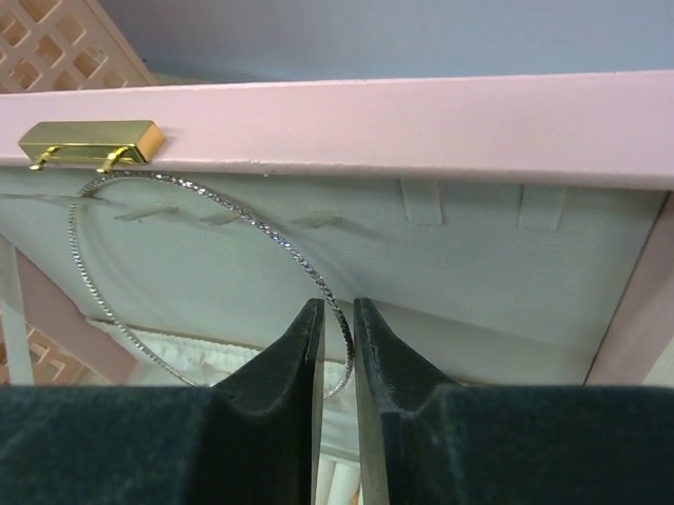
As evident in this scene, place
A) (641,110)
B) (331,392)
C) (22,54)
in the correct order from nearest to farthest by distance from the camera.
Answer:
(641,110), (331,392), (22,54)

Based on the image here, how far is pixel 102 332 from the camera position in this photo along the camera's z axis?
235mm

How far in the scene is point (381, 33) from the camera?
1.284 feet

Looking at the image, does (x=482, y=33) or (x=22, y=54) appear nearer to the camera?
(x=22, y=54)

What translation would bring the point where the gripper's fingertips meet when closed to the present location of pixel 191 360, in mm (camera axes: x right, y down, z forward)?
(-68, 32, 63)

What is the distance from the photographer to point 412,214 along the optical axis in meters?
0.105

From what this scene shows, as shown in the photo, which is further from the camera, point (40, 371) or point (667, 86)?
point (40, 371)

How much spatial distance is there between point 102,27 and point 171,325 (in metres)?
0.222

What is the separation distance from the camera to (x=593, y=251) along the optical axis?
0.321 ft

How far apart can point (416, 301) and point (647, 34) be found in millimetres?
288

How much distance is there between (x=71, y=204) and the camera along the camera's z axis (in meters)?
0.143

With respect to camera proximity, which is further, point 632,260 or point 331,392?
point 331,392

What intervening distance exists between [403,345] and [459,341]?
0.173 feet

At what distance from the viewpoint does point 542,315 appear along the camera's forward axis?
0.399 feet

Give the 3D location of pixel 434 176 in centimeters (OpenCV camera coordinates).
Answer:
(1.6, -1.3, 7.5)

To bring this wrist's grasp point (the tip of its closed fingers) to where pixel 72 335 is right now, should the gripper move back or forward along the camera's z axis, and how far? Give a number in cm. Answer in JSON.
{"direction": "forward", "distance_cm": 7.0}

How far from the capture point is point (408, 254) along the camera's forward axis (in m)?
0.118

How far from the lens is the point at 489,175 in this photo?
2.84 inches

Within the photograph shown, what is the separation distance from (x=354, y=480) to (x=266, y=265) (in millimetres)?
131

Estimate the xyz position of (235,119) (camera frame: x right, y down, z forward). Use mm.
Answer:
(-20, -26, 91)

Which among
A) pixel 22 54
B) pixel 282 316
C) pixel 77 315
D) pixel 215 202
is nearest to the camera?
pixel 215 202

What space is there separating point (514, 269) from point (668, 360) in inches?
8.86

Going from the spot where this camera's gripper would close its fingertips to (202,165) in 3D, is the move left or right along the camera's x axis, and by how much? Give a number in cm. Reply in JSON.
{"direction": "left", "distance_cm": 2.6}

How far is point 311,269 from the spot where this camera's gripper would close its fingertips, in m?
0.021

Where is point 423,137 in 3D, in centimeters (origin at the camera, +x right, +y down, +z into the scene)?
(1.5, -2.0, 7.8)

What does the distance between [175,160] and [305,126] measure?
26 millimetres

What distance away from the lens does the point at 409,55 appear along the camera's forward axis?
1.303 feet
